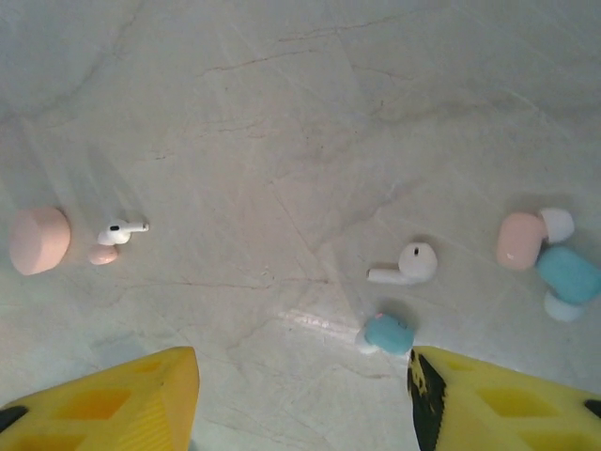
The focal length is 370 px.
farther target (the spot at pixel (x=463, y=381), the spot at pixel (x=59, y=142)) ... the spot at pixel (x=59, y=142)
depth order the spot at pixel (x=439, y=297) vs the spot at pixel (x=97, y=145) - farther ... the spot at pixel (x=97, y=145)
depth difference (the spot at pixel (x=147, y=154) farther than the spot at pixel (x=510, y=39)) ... 9.8 centimetres
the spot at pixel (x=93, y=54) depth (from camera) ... 23.7 centimetres
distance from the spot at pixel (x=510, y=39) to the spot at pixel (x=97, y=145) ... 24.6 centimetres
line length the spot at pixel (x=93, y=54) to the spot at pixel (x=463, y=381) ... 27.2 centimetres
